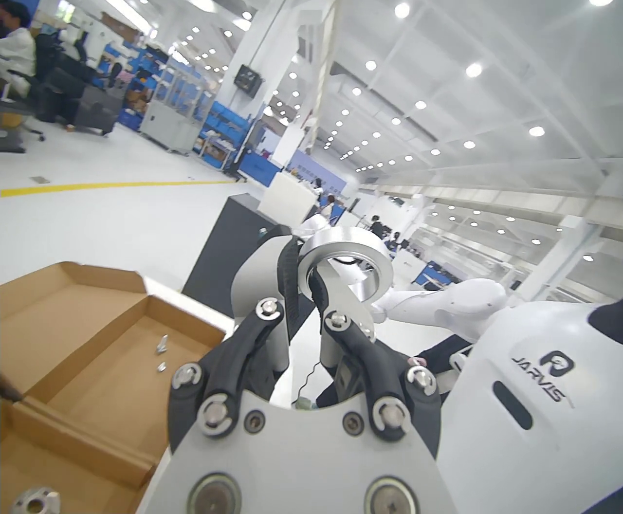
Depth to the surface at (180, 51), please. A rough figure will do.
about 559 centimeters
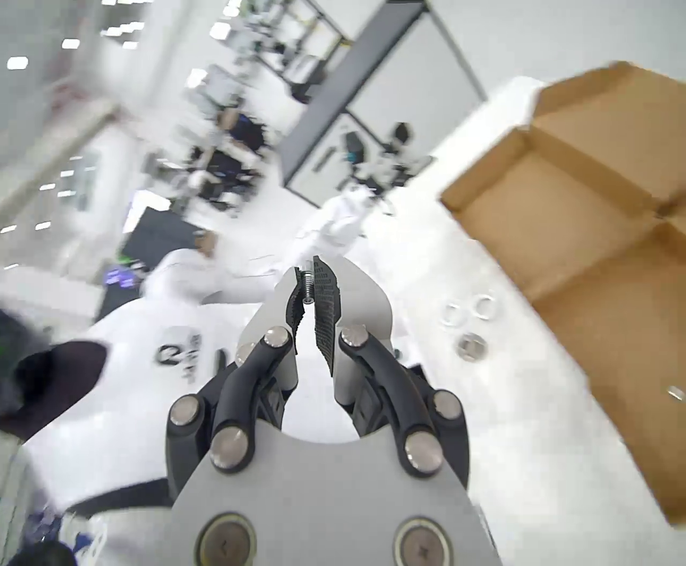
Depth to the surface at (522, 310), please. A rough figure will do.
about 46 centimeters
